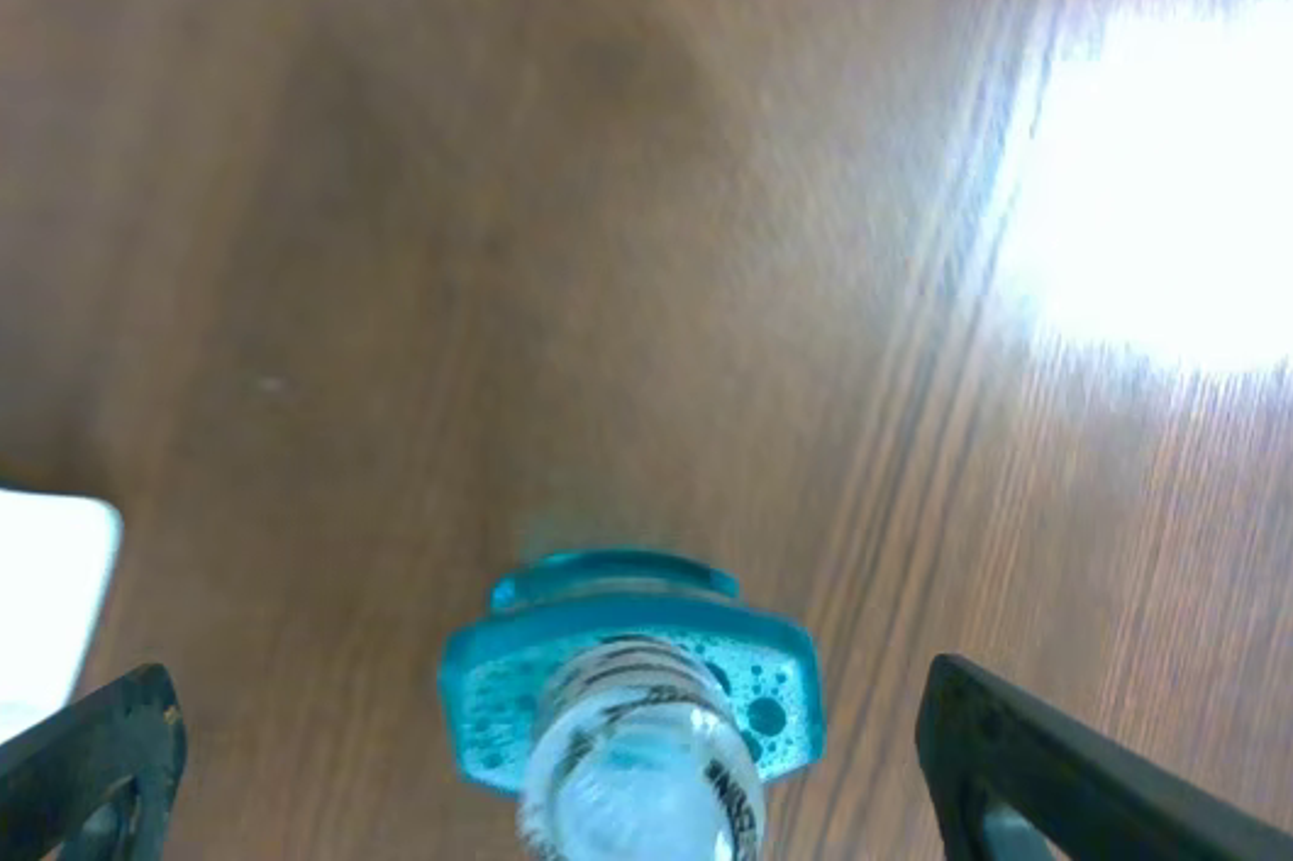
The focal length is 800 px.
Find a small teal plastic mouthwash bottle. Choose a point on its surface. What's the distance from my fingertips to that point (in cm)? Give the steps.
Where the fingertips would meet: pixel (547, 703), depth ~ 9.5 cm
Small teal plastic mouthwash bottle: pixel (616, 630), depth ~ 14.6 cm
Forward = object depth - fingertip depth = 14.6 - 9.5 = 5.1 cm
Right of the fingertips ~ 1.2 cm
Down from the fingertips ~ 0.4 cm
Straight-line distance = sqrt(forward**2 + right**2 + down**2) = sqrt(5.1**2 + 1.2**2 + 0.4**2) = 5.3 cm
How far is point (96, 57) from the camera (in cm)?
30.4
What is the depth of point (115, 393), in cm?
29.1
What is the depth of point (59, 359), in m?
0.294
